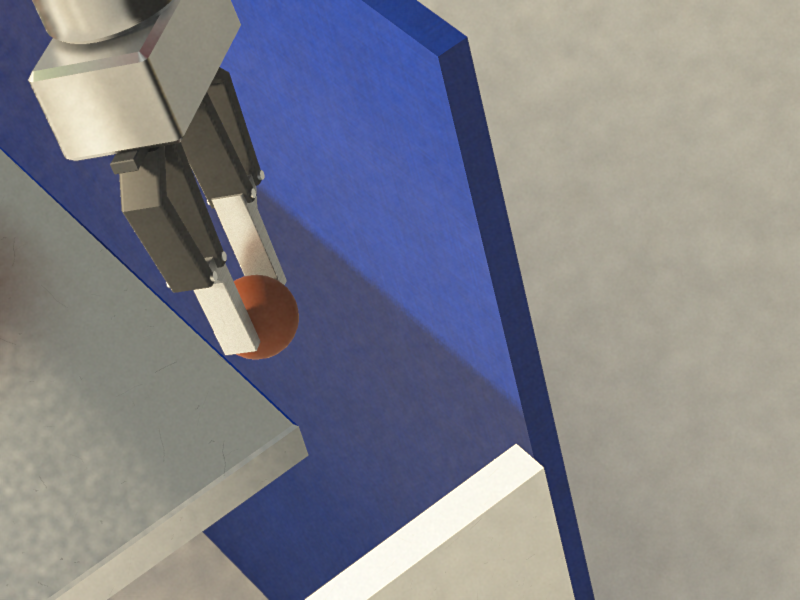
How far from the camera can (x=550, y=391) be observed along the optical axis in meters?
2.567

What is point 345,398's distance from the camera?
1.847m

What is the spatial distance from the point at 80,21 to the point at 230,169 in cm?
12.7

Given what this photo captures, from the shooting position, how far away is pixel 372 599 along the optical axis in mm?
1143

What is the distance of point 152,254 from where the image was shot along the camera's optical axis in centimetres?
113.4

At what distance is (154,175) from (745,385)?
1.488 meters

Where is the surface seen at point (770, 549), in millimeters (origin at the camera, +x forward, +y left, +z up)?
(2388, -344, -231)

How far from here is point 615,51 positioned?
288.3cm

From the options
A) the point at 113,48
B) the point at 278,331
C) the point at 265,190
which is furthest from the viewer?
the point at 265,190

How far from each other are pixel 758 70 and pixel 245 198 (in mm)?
1703

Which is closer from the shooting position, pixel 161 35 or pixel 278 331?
pixel 161 35

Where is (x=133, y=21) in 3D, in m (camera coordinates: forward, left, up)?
(1.088, 0.113, 0.118)

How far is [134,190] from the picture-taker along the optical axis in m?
1.115

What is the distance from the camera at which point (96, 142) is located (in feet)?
3.620

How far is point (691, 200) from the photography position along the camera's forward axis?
270.7 centimetres

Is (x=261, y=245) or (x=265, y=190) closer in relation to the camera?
(x=261, y=245)

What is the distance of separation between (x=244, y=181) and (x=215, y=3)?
9.1cm

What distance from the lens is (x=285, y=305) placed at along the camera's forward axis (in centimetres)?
119.5

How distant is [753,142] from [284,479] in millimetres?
837

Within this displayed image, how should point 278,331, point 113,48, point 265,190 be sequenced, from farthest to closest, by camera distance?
point 265,190, point 278,331, point 113,48

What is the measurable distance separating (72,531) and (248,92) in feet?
1.124

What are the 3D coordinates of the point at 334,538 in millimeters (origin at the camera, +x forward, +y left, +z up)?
(2110, 54, -195)

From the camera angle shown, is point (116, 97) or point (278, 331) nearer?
point (116, 97)
